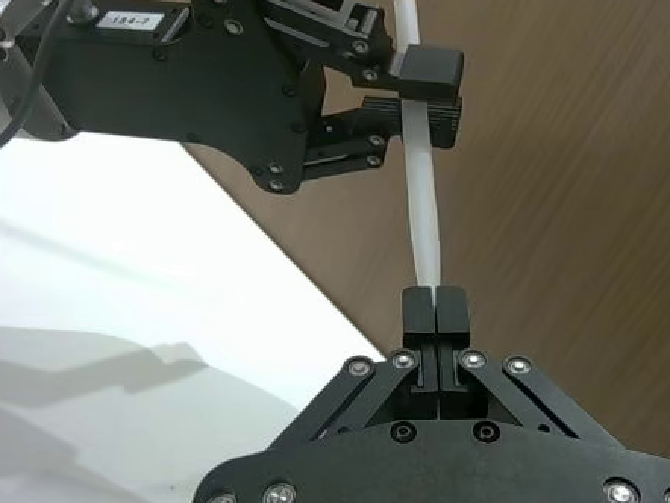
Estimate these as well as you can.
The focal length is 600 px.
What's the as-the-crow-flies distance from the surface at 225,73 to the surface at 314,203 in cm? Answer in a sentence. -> It comes to 39 cm.
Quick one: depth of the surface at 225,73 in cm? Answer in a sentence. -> I'd say 20 cm.
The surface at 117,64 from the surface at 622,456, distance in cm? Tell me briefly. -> ~19 cm
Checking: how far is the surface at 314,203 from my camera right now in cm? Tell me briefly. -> Roughly 58 cm from the viewpoint.
